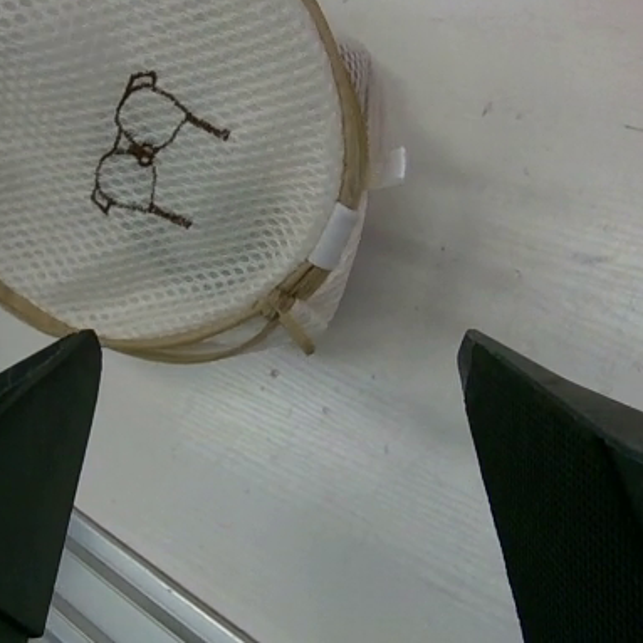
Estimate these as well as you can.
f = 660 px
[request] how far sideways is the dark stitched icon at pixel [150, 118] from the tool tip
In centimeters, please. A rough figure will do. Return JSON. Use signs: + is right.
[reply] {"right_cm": -4}
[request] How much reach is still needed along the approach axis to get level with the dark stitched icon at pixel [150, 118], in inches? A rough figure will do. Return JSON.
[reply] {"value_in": 4}
